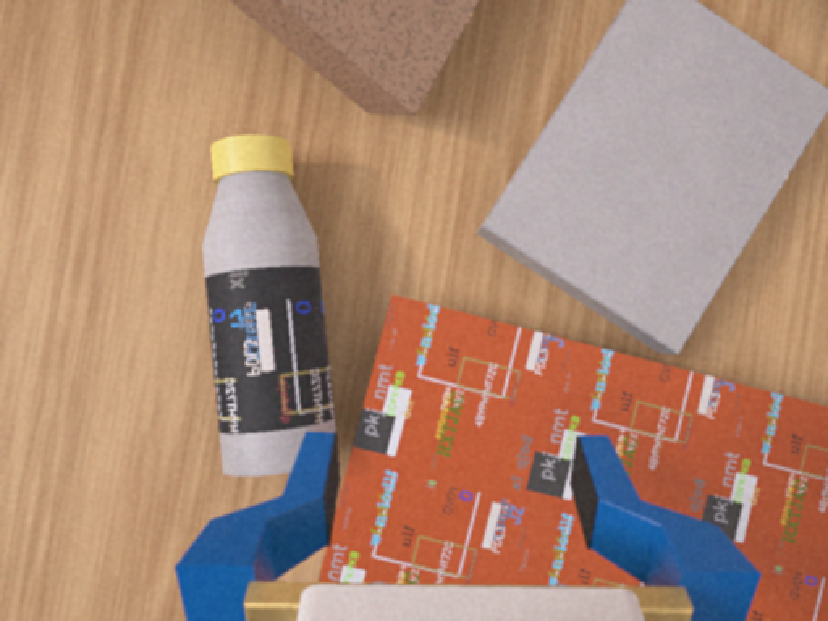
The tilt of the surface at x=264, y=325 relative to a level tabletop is 5 deg.
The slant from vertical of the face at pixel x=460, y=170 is 90 deg.
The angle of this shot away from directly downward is 4 deg.
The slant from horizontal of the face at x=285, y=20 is 90 deg.
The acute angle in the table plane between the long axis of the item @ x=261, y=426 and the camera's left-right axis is 84 deg.
